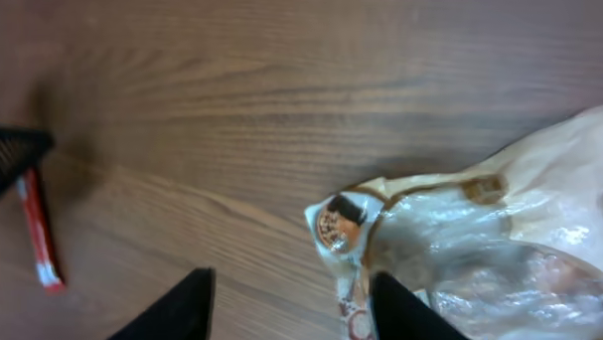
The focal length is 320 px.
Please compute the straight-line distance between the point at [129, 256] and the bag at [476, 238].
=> 32.2 cm
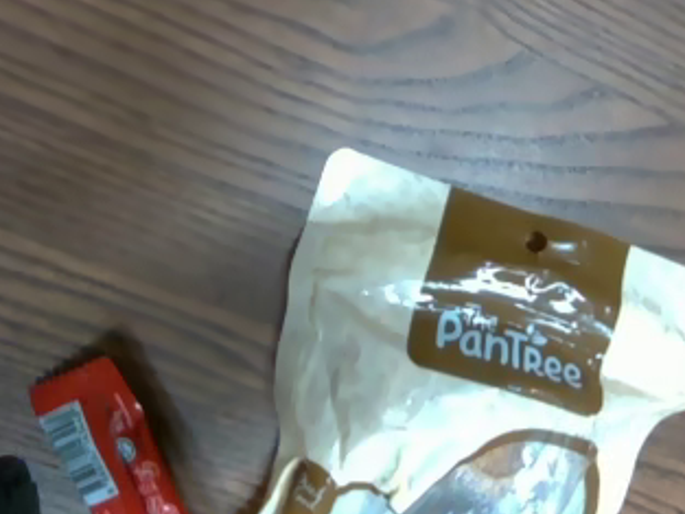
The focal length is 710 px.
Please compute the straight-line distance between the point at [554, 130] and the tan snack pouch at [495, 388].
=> 9.5 cm
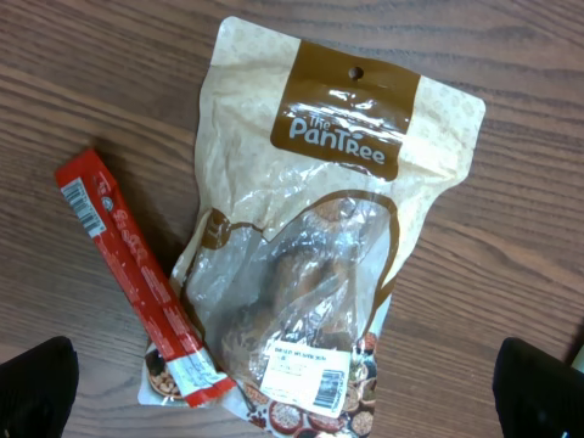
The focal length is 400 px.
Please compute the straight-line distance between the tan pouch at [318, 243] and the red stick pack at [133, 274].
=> 10.3 cm
